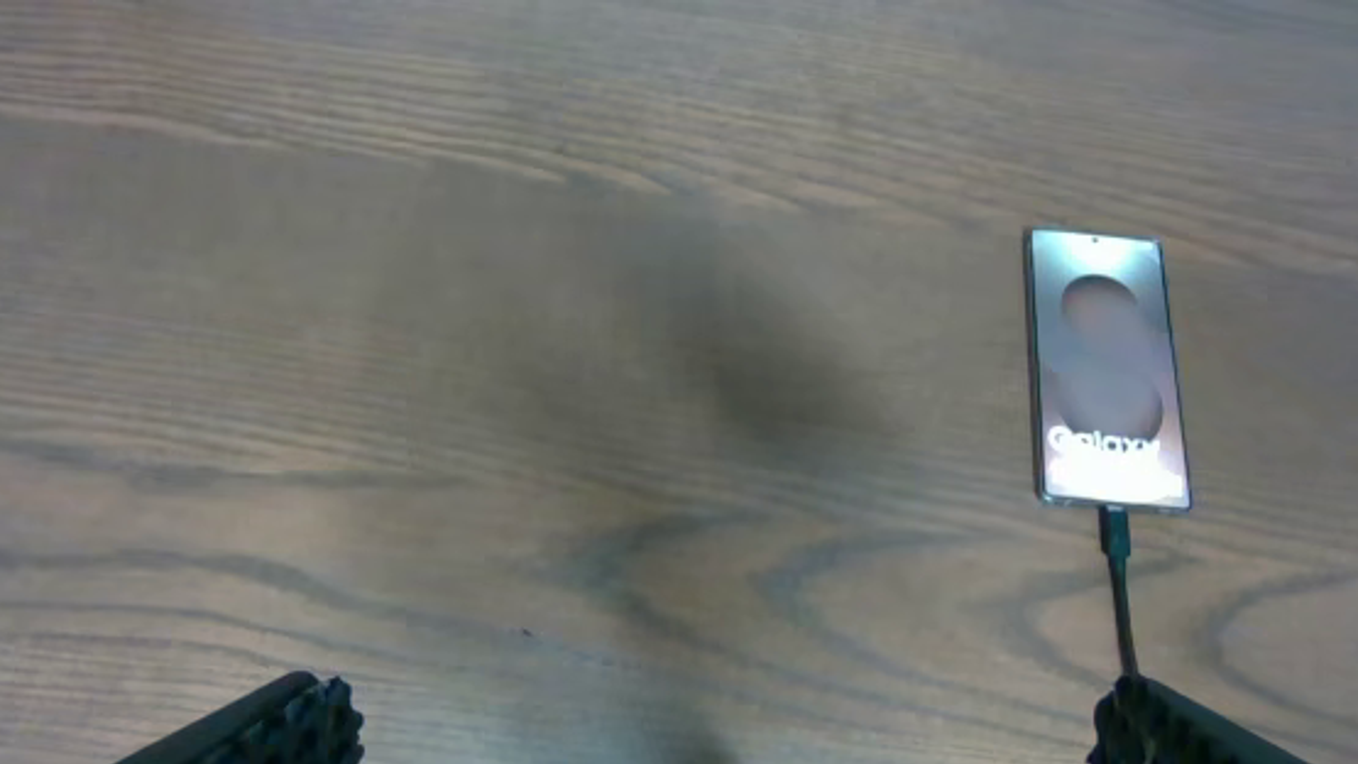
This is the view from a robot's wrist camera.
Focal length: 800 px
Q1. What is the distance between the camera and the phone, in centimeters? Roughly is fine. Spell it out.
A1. Forty-three centimetres

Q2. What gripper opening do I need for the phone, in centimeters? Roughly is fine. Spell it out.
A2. Eight centimetres

